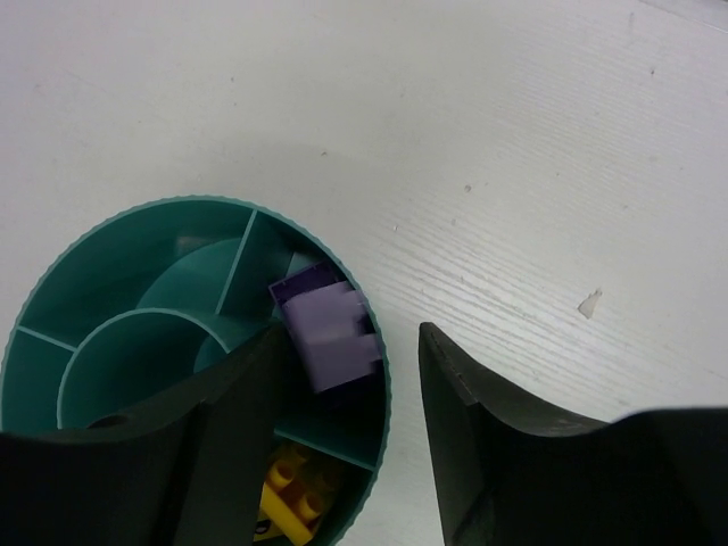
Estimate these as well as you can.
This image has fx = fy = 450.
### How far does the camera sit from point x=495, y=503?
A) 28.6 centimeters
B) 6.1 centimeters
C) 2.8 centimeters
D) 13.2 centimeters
B

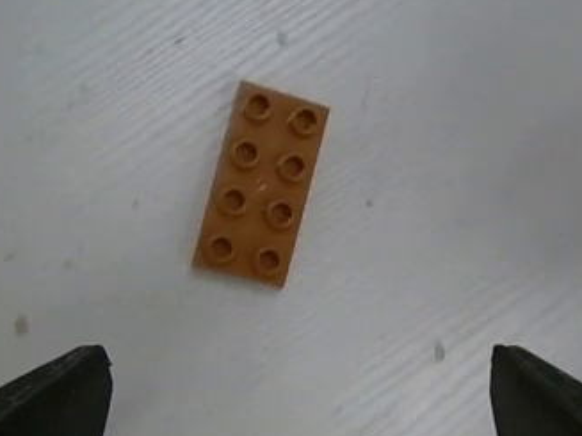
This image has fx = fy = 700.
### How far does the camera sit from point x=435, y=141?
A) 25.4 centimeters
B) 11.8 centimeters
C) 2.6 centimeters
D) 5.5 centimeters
A

